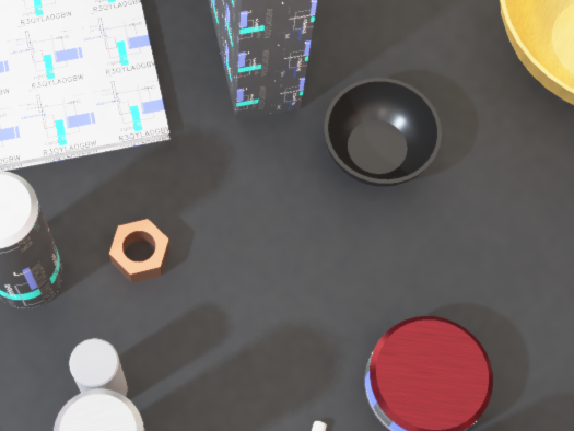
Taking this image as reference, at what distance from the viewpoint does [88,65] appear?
87.1cm

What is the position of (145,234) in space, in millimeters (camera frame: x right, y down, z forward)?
(-104, 14, 818)

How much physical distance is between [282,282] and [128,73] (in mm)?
206

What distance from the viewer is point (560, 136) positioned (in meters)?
0.885

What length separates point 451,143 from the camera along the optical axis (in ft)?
2.876

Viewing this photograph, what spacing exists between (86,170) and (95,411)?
25.5 cm

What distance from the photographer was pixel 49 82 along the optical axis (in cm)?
86.3

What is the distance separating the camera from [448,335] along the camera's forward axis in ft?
2.566

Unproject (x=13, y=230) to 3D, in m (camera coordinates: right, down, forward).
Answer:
(-0.170, 0.009, 0.686)

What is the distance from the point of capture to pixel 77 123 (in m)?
0.851

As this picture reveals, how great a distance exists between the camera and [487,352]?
81.6 centimetres

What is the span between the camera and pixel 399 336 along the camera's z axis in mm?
780

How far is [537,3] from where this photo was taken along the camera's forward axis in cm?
91.5

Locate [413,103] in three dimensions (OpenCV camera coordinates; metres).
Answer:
(0.097, -0.086, 0.862)

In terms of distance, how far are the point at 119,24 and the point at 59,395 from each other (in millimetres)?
299
